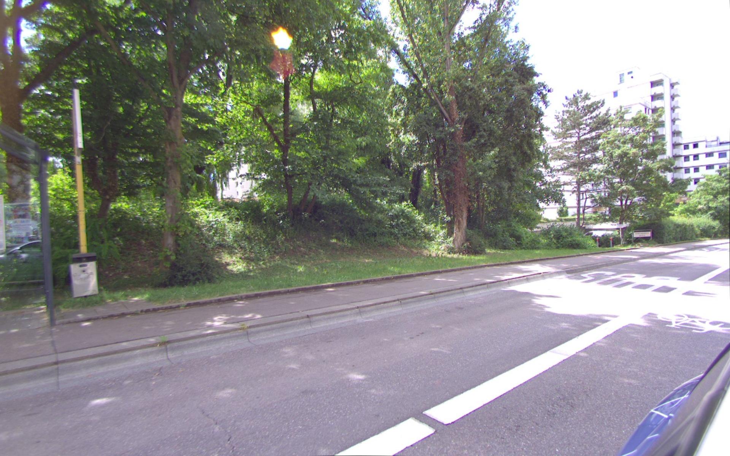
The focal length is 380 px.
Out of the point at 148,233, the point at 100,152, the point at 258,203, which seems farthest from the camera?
the point at 258,203

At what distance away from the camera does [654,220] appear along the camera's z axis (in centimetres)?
2848

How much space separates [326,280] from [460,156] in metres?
10.1

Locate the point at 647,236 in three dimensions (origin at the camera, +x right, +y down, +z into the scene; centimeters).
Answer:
(2181, 97, 2867)

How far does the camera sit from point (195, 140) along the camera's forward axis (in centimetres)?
1225

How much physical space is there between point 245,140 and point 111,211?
16.2 feet

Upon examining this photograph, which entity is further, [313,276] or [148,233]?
[148,233]

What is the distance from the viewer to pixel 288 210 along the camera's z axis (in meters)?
16.1

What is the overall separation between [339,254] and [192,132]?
6.25 meters

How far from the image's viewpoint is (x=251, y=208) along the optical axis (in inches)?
641

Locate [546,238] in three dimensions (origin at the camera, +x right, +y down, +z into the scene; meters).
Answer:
(12.41, 0.98, 25.13)

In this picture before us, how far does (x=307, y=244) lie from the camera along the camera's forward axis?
14331 millimetres

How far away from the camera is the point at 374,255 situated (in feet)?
47.7

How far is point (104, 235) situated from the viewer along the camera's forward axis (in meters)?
10.8

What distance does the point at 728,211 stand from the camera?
4162 centimetres

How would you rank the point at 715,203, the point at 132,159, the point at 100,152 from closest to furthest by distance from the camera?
the point at 100,152
the point at 132,159
the point at 715,203

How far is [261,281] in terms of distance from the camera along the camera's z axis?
8568 mm

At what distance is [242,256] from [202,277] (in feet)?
11.9

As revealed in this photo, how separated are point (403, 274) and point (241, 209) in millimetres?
8827

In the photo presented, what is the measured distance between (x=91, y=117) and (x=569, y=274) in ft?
44.2

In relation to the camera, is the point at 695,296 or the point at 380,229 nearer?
the point at 695,296

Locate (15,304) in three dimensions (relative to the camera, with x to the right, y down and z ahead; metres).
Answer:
(-6.67, 1.50, 7.30)

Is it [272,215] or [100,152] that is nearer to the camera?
[100,152]
